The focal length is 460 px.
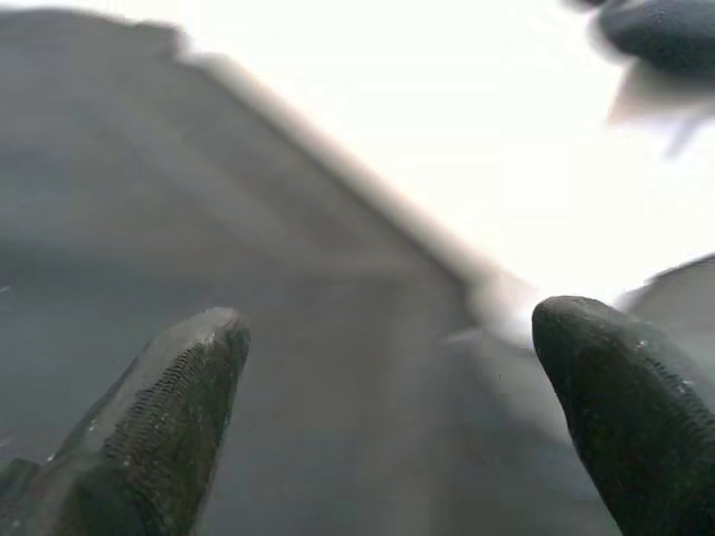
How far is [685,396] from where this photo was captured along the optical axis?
0.063 metres

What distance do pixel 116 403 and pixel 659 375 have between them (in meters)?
0.079

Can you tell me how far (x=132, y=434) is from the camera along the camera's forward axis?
0.198 feet

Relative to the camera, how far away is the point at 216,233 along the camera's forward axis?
263mm

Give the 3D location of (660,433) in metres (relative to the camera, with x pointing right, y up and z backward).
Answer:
(0.042, -0.023, -0.064)

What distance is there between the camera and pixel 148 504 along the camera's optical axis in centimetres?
6.1

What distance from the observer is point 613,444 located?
72 millimetres

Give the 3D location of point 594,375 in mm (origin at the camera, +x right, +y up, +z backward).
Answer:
(40, -19, -78)

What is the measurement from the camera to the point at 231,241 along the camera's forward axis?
0.851ft

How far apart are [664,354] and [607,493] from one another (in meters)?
0.025

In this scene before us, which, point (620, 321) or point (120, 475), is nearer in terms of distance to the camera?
point (120, 475)

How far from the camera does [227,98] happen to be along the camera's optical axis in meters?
0.413

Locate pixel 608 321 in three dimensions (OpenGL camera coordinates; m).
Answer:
(0.044, -0.009, -0.081)

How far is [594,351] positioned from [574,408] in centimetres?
1.2

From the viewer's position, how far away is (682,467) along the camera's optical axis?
60 millimetres

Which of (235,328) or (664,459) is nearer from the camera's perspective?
(664,459)

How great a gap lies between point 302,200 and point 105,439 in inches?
10.27

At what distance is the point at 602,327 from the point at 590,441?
0.065ft

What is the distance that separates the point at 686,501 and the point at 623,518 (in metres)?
0.013

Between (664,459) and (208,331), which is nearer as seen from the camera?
(664,459)

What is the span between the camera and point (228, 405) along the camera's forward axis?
0.085 m
